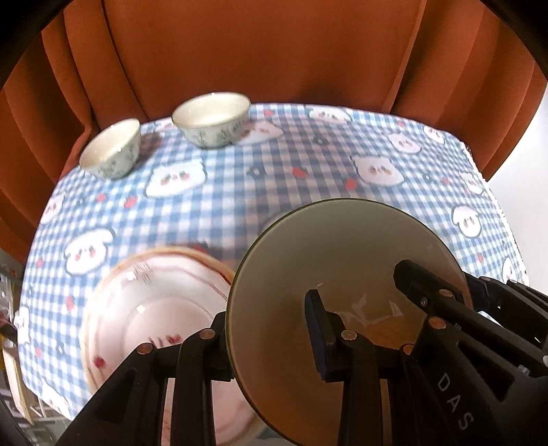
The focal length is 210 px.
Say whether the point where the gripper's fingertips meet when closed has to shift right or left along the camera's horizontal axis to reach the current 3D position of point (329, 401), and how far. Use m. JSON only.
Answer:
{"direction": "right", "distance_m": 0.028}

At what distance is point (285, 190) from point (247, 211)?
0.200 ft

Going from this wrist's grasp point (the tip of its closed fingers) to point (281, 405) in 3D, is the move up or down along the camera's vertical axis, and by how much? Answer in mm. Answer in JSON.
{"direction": "down", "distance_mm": 34}

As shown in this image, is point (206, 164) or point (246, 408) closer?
point (246, 408)

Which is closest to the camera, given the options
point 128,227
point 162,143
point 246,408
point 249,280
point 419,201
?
point 249,280

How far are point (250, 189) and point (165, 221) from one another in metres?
0.120

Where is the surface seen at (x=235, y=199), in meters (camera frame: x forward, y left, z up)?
(0.265, 0.053, 0.051)

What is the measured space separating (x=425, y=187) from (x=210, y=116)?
407 millimetres

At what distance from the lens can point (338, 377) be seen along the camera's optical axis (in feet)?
0.204

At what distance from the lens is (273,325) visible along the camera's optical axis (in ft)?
0.313

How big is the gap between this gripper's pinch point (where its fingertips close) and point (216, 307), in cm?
5.7

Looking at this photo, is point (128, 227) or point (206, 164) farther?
point (206, 164)

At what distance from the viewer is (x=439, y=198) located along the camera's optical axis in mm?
302

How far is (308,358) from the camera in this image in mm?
102

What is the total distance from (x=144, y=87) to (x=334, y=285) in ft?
1.585

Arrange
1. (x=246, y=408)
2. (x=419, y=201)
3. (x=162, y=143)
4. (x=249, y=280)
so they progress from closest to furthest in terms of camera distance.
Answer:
(x=249, y=280)
(x=246, y=408)
(x=419, y=201)
(x=162, y=143)

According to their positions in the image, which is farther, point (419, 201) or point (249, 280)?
point (419, 201)

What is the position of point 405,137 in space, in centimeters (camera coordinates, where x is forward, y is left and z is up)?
(39.4, -31.1, 24.7)

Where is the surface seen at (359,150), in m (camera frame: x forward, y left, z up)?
(0.339, -0.150, 0.162)

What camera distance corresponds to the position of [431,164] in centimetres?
35.2

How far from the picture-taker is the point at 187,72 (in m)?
0.287

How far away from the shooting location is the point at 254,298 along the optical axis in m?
0.085

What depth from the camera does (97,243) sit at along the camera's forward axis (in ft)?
0.724

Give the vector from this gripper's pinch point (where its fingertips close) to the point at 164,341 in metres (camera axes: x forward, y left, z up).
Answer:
(0.023, 0.100, -0.056)

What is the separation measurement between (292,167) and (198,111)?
19.1cm

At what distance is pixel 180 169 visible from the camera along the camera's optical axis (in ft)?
0.950

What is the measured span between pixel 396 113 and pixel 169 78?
0.544 metres
